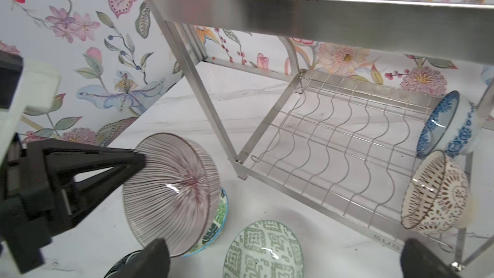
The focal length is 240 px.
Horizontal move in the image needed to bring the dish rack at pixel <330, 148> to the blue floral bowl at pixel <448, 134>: right.
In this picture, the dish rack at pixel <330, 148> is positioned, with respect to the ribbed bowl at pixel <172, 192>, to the right.
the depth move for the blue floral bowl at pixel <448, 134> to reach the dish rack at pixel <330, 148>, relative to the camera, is farther
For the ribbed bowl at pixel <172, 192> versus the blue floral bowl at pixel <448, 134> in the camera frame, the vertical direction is down.
